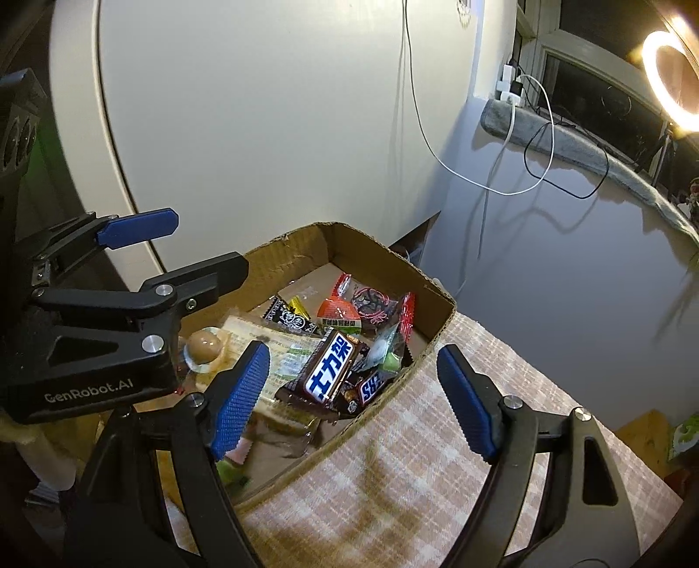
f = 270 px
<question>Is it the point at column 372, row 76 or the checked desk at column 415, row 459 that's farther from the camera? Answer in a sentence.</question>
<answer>Out of the point at column 372, row 76 and the checked desk at column 415, row 459, the one further from the camera is the point at column 372, row 76.</answer>
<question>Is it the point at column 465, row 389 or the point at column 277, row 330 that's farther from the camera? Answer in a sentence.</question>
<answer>Out of the point at column 465, row 389 and the point at column 277, row 330, the one further from the camera is the point at column 277, row 330.</answer>
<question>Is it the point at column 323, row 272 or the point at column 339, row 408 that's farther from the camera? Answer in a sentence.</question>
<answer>Out of the point at column 323, row 272 and the point at column 339, row 408, the one further from the camera is the point at column 323, row 272.</answer>
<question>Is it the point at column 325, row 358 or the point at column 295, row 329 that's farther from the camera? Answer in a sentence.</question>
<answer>Out of the point at column 325, row 358 and the point at column 295, row 329, the one further from the camera is the point at column 295, row 329.</answer>
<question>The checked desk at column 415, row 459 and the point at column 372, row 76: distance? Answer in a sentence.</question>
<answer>In the real scene, the checked desk at column 415, row 459 and the point at column 372, row 76 are separated by 41.0 cm, point to point.</answer>
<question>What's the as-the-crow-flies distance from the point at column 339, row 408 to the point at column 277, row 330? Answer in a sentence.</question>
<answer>The distance from the point at column 339, row 408 to the point at column 277, row 330 is 8.3 cm.</answer>
